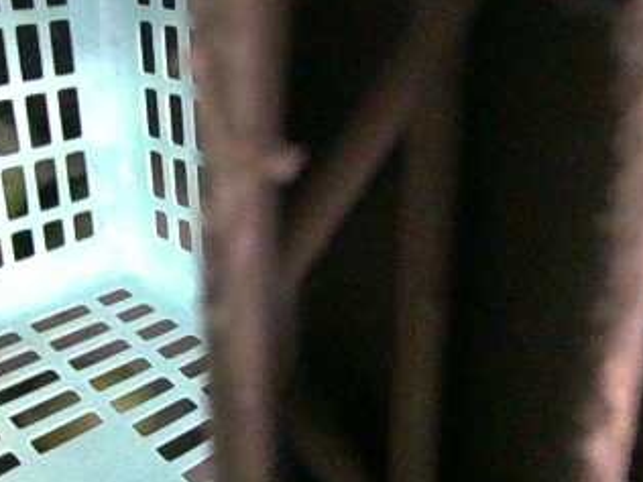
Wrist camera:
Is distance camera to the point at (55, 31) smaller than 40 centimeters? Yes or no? Yes
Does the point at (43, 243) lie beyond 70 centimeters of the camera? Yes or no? No
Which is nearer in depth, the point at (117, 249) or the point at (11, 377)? The point at (11, 377)
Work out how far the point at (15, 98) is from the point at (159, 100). About 5.3 centimeters
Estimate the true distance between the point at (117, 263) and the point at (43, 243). About 3.4 centimeters
